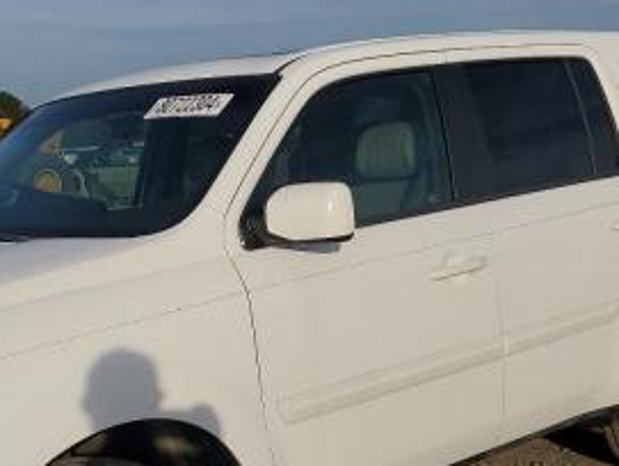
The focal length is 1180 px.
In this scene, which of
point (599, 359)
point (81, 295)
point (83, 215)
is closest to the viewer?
point (81, 295)

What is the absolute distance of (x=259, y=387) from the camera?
137 inches

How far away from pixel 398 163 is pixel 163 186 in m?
0.85

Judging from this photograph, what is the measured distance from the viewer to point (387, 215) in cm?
398

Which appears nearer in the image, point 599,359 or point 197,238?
point 197,238

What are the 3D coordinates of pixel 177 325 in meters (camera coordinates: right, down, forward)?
(-0.37, 0.26, 3.31)

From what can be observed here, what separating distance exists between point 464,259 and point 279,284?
820 millimetres

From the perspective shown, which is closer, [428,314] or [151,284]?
[151,284]

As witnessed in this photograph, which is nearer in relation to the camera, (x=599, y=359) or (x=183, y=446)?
(x=183, y=446)

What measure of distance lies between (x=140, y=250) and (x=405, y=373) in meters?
1.04

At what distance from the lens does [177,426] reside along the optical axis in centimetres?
333

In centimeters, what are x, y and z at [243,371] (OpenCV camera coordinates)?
(-19, 40, 344)

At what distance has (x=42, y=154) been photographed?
4.38 metres

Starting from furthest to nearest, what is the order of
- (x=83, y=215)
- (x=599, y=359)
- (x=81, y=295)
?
1. (x=599, y=359)
2. (x=83, y=215)
3. (x=81, y=295)

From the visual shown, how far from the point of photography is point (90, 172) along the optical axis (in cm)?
410

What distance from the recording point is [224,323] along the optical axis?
3.41 meters

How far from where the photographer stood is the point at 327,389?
3.67m

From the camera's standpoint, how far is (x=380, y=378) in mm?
3830

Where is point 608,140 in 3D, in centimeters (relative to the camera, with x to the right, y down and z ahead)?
(122, -37, 494)

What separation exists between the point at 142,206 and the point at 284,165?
0.47 metres

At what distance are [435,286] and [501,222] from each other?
17.4 inches

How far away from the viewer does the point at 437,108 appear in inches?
169

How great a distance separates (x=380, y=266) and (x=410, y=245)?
0.17 metres
